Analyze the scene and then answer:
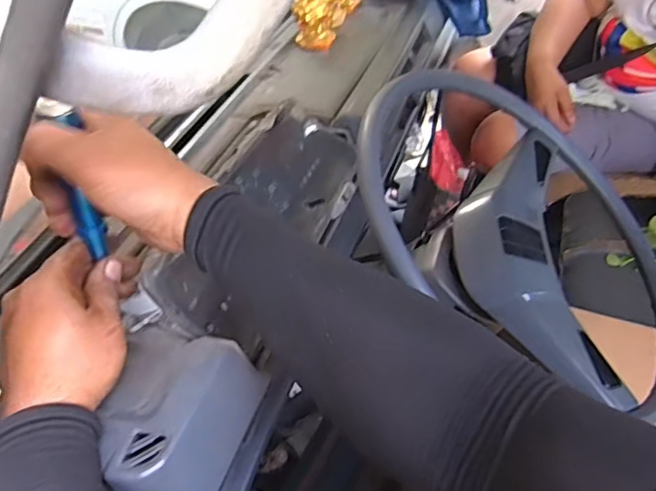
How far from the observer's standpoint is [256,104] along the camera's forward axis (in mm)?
793

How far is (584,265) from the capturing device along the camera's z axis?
919 millimetres

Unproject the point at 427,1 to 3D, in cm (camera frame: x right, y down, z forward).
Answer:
(18.8, -45.0, 103.4)

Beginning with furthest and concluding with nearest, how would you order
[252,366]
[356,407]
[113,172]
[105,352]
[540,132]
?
1. [540,132]
2. [252,366]
3. [105,352]
4. [113,172]
5. [356,407]

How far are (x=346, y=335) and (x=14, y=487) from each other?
0.710ft

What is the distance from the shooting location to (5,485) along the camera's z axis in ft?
1.152

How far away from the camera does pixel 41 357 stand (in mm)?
395

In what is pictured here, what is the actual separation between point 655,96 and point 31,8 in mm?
1171

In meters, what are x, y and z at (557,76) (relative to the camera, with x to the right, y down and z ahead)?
(0.451, -0.332, 1.063)

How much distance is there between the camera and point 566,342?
47.1 cm

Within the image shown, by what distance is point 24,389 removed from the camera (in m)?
0.390

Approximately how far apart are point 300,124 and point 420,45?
0.366 meters

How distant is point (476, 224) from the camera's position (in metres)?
0.550

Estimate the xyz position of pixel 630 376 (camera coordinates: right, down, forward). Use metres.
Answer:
(0.445, 0.193, 0.767)

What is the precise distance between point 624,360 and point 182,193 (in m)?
0.696

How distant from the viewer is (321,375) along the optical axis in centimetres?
34.8

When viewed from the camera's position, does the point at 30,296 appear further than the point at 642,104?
No

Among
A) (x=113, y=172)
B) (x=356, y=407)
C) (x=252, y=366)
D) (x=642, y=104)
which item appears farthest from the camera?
(x=642, y=104)

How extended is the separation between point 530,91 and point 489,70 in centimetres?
20.7

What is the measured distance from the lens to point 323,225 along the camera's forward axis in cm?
64.4

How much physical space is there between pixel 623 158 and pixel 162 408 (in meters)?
1.085

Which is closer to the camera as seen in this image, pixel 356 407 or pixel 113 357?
pixel 356 407

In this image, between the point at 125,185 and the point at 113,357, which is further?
the point at 113,357
